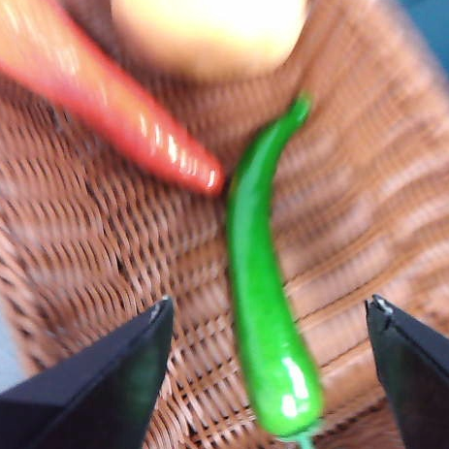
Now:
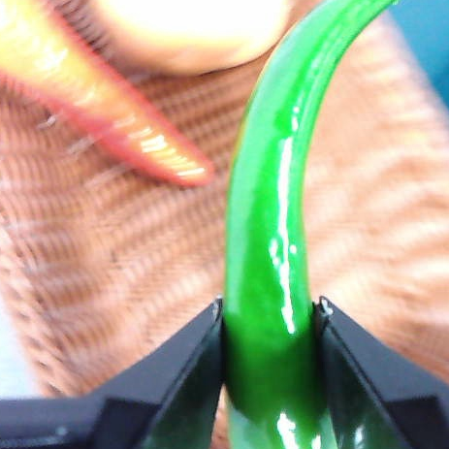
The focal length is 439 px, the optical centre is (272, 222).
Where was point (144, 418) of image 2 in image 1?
on the gripper
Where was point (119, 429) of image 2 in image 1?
on the gripper
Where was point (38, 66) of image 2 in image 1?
[47, 65]
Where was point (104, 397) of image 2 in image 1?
on the gripper
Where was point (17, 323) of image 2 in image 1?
[15, 338]
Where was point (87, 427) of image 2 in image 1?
on the gripper
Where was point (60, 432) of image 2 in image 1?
on the gripper
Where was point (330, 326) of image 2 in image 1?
on the gripper
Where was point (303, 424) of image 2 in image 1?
out of view
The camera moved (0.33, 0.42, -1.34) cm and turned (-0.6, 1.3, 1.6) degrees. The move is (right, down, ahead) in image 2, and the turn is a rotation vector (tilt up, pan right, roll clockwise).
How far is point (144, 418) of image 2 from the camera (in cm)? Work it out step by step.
Match in image 1: it moves with the camera, so can't triangulate
Depth by eye ≈ 7.8 cm
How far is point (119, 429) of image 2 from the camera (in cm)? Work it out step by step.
Match in image 1: it moves with the camera, so can't triangulate
Depth by eye ≈ 7.3 cm
